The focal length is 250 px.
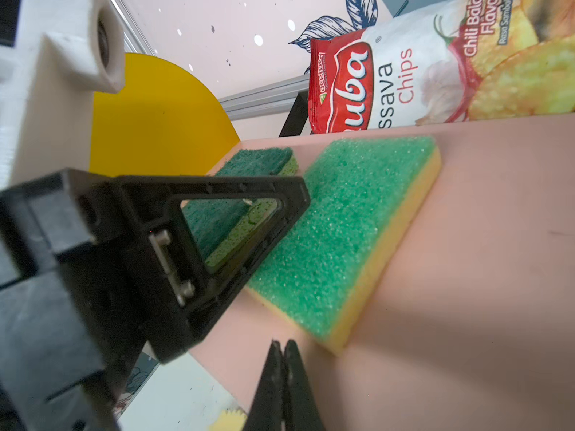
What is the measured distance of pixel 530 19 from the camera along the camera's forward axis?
0.528ft

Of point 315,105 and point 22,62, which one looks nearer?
point 22,62

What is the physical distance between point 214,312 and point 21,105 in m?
0.091

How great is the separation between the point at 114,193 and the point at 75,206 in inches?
0.85

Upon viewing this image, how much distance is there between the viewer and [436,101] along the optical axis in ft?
0.704

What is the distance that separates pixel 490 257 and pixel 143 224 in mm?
136

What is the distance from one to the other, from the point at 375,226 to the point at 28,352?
0.117m

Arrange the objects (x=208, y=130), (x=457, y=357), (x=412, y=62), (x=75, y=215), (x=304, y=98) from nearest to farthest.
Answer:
(x=75, y=215)
(x=457, y=357)
(x=412, y=62)
(x=208, y=130)
(x=304, y=98)

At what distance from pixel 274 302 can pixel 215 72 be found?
0.518 m

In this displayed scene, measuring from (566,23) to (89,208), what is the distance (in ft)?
0.872

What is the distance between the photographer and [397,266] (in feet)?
0.379

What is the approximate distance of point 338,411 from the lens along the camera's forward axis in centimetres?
8.8

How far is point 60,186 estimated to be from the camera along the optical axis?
0.059m

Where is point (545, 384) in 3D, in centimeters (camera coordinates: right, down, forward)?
(7.5, 4.6, 7.3)

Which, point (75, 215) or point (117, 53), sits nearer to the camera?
point (75, 215)

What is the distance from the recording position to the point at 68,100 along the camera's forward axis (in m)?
0.093

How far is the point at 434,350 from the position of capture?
8.9cm

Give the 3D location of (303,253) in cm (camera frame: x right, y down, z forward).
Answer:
(0.7, 1.7, 11.8)

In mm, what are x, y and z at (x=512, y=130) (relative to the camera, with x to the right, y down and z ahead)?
(133, -47, 147)

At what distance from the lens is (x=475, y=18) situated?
7.05 inches

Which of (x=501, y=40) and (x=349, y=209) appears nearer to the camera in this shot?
(x=349, y=209)

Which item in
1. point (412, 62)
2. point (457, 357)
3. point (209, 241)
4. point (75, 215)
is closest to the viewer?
point (75, 215)

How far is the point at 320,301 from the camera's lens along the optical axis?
100 millimetres
